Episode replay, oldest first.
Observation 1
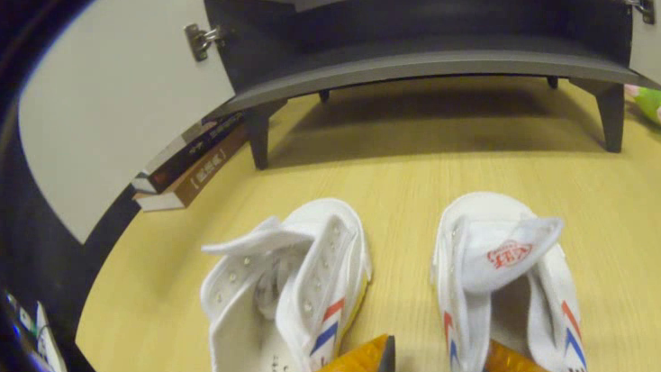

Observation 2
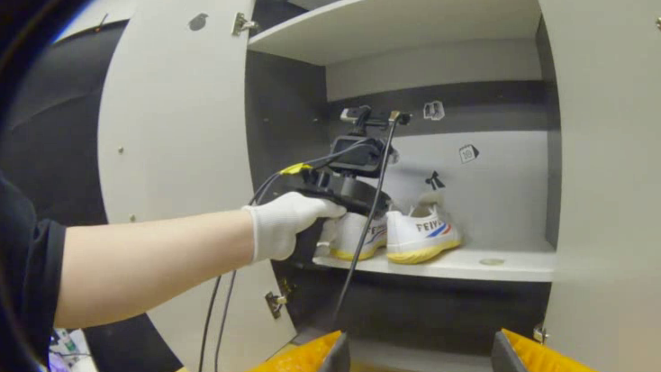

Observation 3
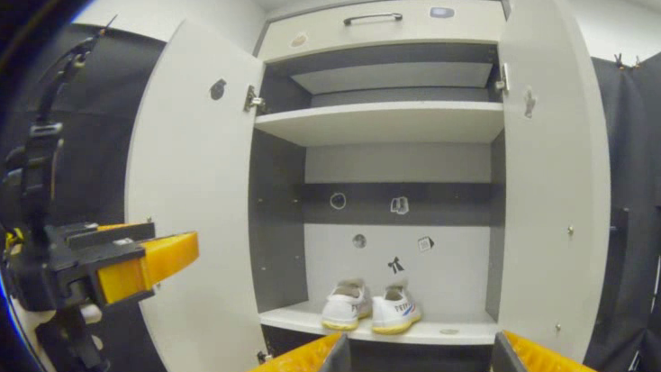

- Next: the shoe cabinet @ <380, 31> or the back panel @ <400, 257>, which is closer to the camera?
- It's the shoe cabinet.
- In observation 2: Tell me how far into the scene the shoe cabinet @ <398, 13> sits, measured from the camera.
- Its depth is about 0.389 m.
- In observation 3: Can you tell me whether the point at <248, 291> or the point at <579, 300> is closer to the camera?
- The point at <579, 300>, I think.
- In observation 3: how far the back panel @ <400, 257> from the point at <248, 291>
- Best guess: 0.381 m.
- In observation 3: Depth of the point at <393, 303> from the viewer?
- Somewhere near 0.443 m.
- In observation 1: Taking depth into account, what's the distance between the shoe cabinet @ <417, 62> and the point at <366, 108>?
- Around 0.253 m.
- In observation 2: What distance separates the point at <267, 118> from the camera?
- 0.537 m, roughly.
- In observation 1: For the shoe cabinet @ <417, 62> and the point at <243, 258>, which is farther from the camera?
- The shoe cabinet @ <417, 62> is the more distant one.
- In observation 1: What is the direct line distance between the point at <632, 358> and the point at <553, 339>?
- It comes to 0.091 m.
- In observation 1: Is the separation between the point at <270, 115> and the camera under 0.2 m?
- no
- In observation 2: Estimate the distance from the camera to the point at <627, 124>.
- It's about 0.093 m away.
